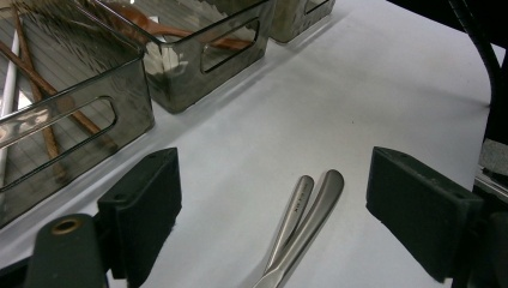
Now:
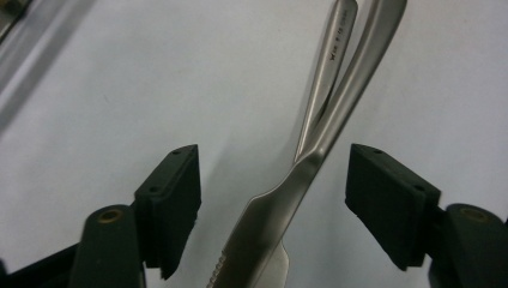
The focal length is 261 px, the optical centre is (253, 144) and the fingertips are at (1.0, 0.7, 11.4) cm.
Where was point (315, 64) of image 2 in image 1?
[285, 212]
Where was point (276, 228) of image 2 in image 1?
out of view
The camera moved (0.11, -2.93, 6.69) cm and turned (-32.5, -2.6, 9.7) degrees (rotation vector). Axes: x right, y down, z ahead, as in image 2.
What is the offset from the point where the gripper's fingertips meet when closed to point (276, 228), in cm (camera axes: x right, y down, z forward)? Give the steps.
Match in image 1: out of view, so can't triangulate
Depth ≈ 12.0 cm
Right of the camera = (x - centre x) * depth / focal length = (276 - 253) * 12.0 / 261 = 1.1 cm
Down from the camera = (y - centre y) * depth / focal length = (228 - 144) * 12.0 / 261 = 3.9 cm
From the fingertips = (right, down, depth) - fingertips = (1.1, 3.9, 12.0) - (1.0, 0.7, 11.4) = (0.1, 3.2, 0.6) cm
Would closing now pinch that exact spot? no
